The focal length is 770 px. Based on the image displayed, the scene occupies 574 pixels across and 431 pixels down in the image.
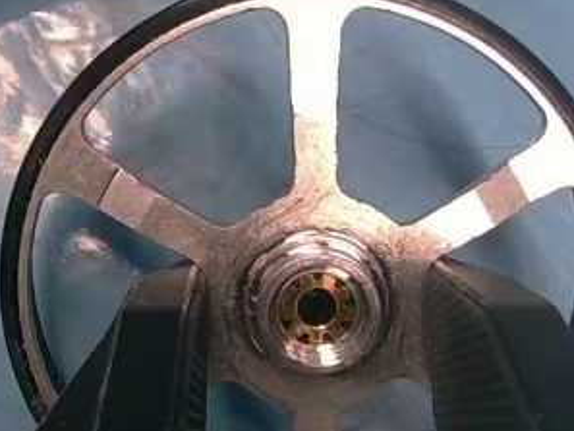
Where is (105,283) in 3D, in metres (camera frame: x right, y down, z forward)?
(-0.030, 0.011, 0.126)

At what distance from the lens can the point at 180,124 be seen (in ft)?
0.432

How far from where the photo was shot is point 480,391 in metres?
0.077

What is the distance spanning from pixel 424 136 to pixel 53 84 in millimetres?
67

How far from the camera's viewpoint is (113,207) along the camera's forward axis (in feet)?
0.314

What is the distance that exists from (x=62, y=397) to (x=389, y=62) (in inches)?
3.67

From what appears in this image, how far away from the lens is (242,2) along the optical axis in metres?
0.093

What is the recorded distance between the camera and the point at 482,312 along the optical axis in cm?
7.9

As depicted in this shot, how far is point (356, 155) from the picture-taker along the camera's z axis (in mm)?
138

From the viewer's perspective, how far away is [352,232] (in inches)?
3.75

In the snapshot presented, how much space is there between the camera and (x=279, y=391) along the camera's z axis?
9.7cm

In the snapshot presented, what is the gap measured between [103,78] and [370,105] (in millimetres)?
60

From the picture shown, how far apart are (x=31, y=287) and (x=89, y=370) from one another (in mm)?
34

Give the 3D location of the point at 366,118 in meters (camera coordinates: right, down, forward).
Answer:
(0.014, -0.017, 0.139)

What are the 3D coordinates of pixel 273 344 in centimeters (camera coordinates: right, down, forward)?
(-0.2, 1.6, 9.5)

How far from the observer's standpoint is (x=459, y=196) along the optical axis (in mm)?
98
